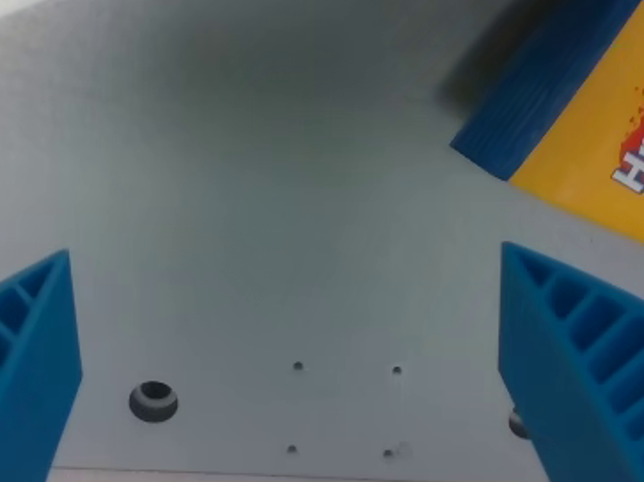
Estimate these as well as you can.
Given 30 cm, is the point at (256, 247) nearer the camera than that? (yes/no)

No

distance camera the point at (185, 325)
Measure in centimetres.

It's roughly 47.2 cm from the lens.

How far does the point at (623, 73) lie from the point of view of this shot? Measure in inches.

Looks like 14.4 in.

